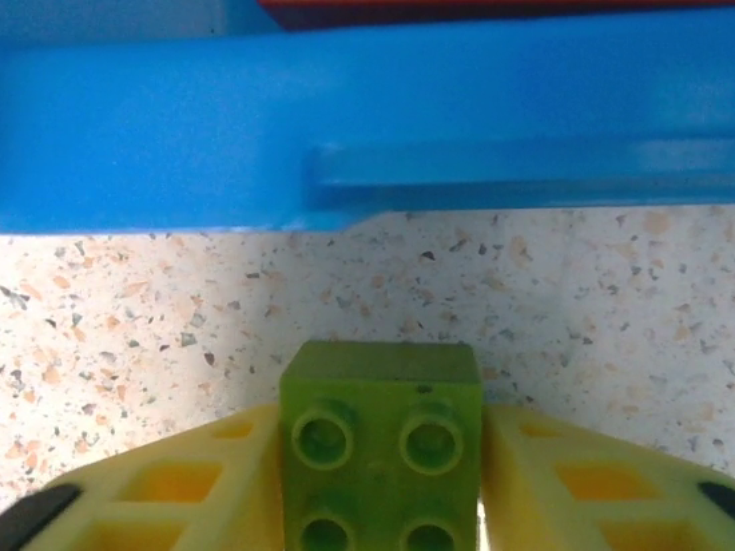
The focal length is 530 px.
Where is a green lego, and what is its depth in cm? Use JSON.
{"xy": [378, 417], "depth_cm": 7.8}
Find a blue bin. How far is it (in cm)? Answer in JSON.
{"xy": [114, 102], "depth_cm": 4.2}
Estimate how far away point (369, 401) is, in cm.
7.9
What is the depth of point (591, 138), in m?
0.039
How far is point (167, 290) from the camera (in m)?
0.102
